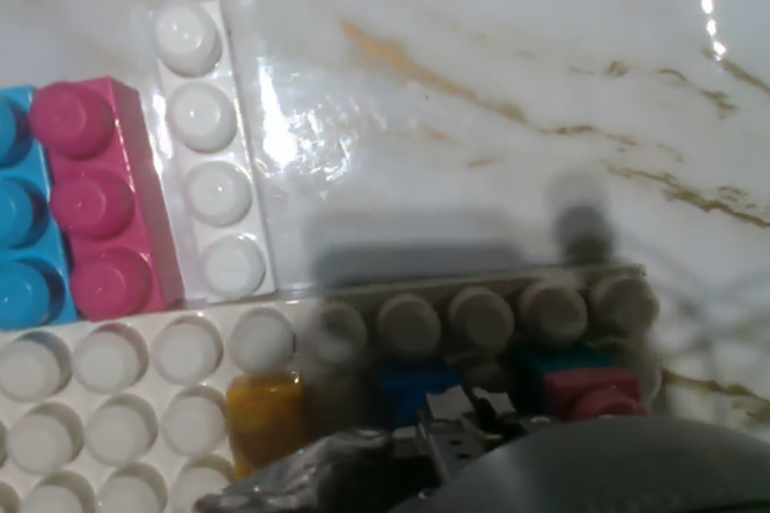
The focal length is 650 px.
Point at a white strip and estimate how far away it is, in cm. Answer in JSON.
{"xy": [207, 151], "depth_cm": 27.3}
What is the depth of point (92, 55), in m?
0.291
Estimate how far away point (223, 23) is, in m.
0.276
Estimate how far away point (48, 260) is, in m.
0.261
